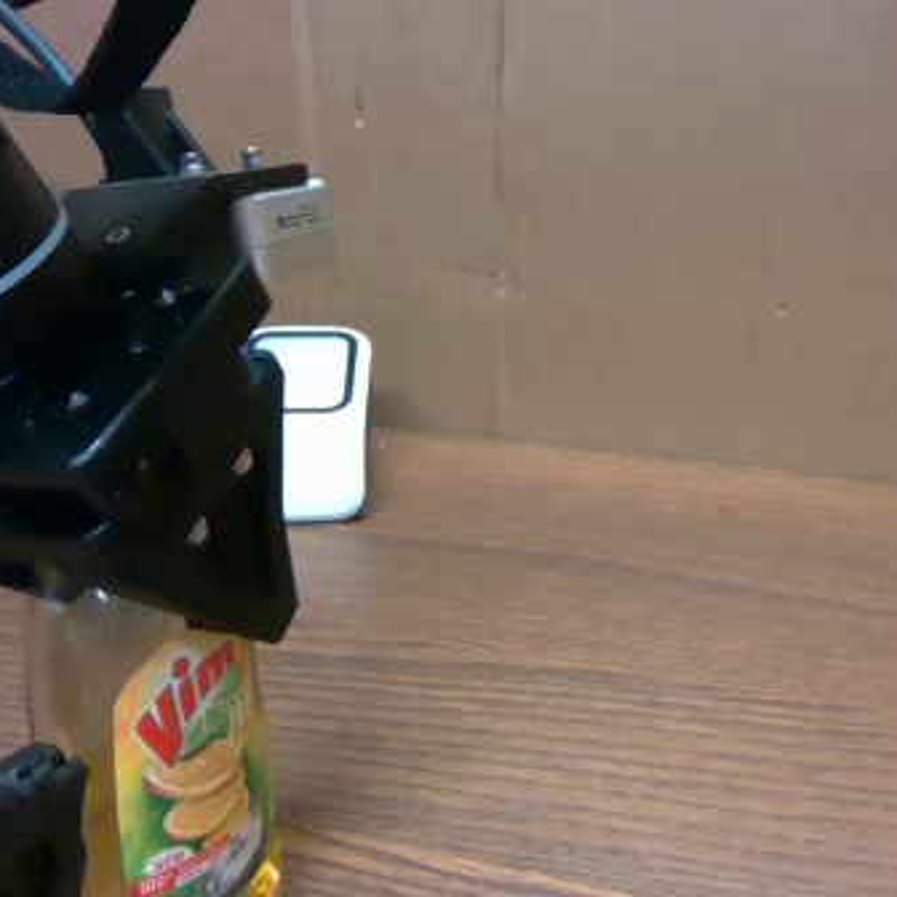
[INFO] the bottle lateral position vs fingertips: 9.6 cm to the left
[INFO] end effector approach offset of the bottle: 9.4 cm
